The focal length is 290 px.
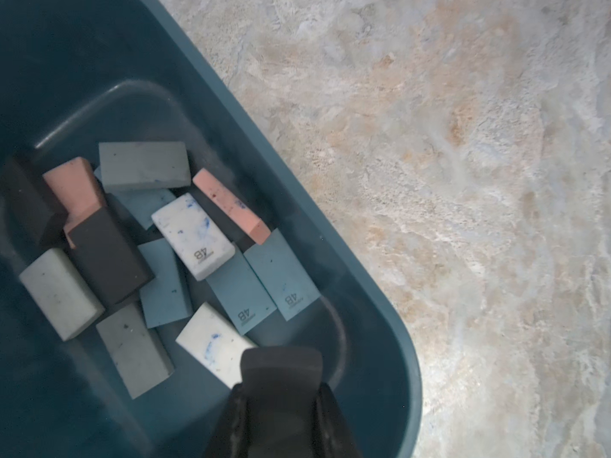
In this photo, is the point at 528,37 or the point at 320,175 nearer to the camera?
the point at 320,175

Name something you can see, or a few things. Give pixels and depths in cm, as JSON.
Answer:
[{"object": "dark eraser", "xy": [281, 363], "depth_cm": 8.7}]

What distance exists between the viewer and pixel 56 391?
5.42 inches

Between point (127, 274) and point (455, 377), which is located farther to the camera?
point (455, 377)

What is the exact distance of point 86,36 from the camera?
13.6 cm

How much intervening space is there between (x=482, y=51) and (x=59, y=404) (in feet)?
1.02

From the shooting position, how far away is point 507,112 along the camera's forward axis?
0.20m

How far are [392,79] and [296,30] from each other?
6.8 cm

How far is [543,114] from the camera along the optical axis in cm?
20.0

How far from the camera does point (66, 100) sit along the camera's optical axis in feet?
0.51

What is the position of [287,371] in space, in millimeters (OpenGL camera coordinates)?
(-6, -40, -86)

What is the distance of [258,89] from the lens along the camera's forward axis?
0.598 ft

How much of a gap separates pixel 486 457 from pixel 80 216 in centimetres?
27.1

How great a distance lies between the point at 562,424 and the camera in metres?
0.19

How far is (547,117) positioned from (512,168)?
40 mm

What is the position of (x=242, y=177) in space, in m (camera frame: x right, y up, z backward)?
(-0.038, 0.028, -0.168)

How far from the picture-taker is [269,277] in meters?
0.16

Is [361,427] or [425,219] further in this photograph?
[425,219]
